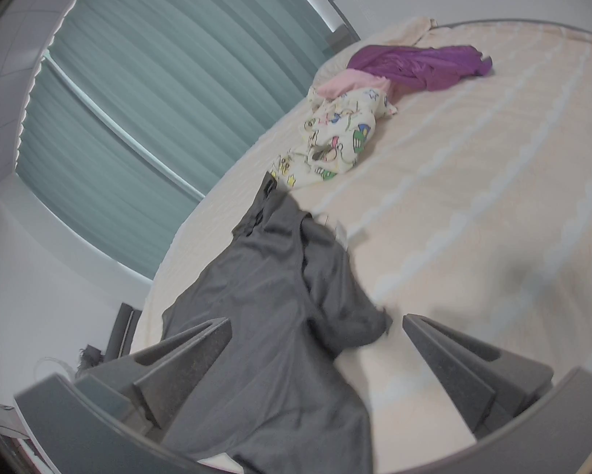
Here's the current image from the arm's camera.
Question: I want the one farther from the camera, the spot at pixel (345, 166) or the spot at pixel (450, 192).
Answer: the spot at pixel (345, 166)

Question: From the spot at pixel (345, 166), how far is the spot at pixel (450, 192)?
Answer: approximately 153 mm

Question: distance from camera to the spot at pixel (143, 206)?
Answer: approximately 1605 mm

